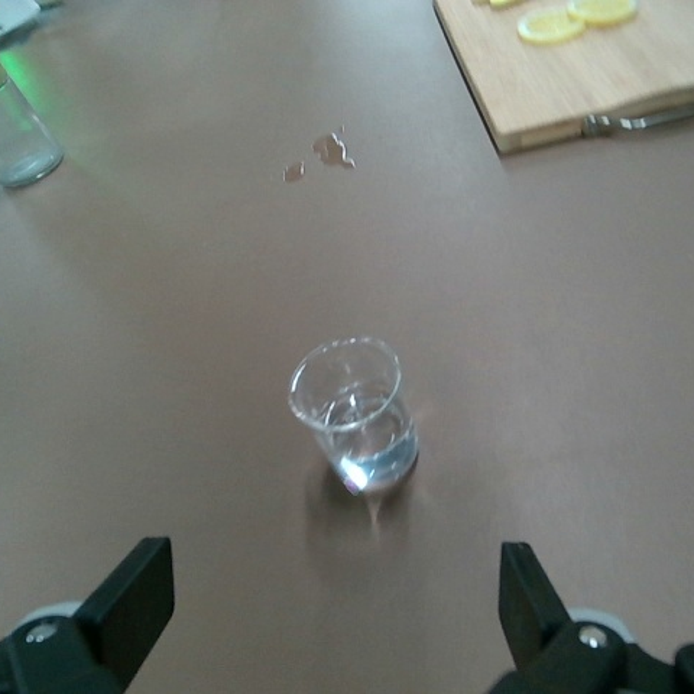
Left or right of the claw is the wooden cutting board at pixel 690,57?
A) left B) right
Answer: B
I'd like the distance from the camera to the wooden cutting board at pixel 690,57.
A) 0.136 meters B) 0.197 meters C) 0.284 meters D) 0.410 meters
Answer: D
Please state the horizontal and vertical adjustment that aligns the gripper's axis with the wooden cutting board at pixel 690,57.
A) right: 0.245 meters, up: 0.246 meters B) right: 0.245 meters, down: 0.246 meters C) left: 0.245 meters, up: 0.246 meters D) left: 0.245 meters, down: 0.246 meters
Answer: A
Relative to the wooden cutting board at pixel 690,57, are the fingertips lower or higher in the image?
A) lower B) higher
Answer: A
